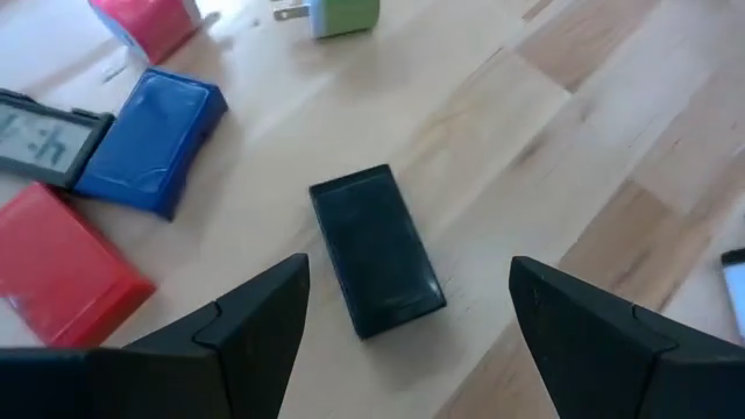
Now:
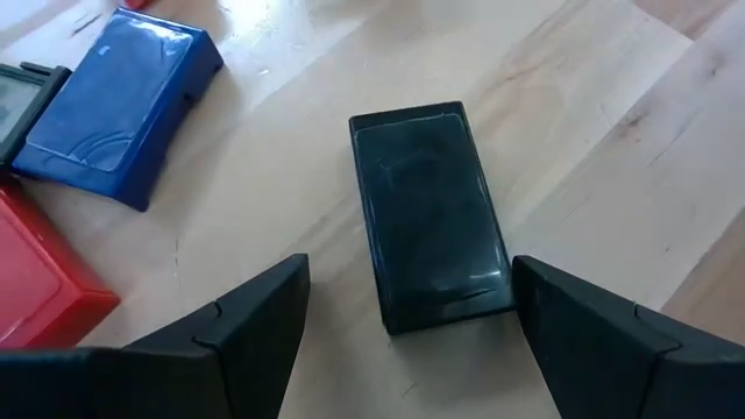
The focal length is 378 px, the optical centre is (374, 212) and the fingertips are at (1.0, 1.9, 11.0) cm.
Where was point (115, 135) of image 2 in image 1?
[155, 167]
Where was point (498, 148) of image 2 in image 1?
[433, 173]
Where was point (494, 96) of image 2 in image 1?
[429, 134]
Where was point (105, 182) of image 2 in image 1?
[147, 201]
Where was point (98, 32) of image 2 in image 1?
[131, 84]
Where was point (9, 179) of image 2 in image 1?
[65, 197]
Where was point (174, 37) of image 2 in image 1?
[193, 91]
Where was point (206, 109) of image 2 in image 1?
[215, 143]
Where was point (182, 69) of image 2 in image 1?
[200, 116]
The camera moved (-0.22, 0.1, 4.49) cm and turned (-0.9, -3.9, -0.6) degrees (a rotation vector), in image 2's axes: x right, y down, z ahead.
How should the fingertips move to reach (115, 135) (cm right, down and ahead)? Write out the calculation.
In image 1: (155, 167)
Lens distortion: small
Corrected for the turn = (155, 167) rotated by (0.9, 3.9, 0.6) degrees = (188, 161)
Disparity in x = 188 - 115 = 73 px
Pixels from centre = 188 - 374 = -186 px
Depth = (focal length · move right - pixels from centre · move ahead) / disparity = (378 · (-0.22) - (-186) · 4.49) / 73 = (-83.16 - (-835.14)) / 73 = 751.98 / 73 = 10.3 cm
Right of the camera = (x - centre x) · depth / focal length = (115 - 374) · 10.3 / 378 = -7.1 cm
Down from the camera = (y - centre y) · depth / focal length = (135 - 212) · 10.3 / 378 = -2.1 cm
From the fingertips = (right, down, depth) - fingertips = (-7.1, -2.1, 10.3) - (1.0, 1.9, 11.0) = (-8.1, -4.0, -0.7) cm
Between the fingers? no
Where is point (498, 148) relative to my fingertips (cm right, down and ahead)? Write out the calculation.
In image 1: (433, 173)
Lens distortion: small
Corrected for the turn = (433, 173) rotated by (0.9, 3.9, 0.6) degrees = (460, 167)
Disparity in x = 460 - 498 = -38 px
Pixels from centre = 460 - 374 = 86 px
Depth = (focal length · move right - pixels from centre · move ahead) / disparity = (378 · (-0.22) - 86 · 4.49) / (-38) = (-83.16 - 386.14) / (-38) = -469.3 / (-38) = 12.3 cm
Right of the camera = (x - centre x) · depth / focal length = (498 - 374) · 12.3 / 378 = 4.0 cm
Down from the camera = (y - centre y) · depth / focal length = (148 - 212) · 12.3 / 378 = -2.1 cm
From the fingertips = (right, down, depth) - fingertips = (4.0, -2.1, 12.3) - (1.0, 1.9, 11.0) = (3.0, -4.0, 1.3) cm
Between the fingers? no
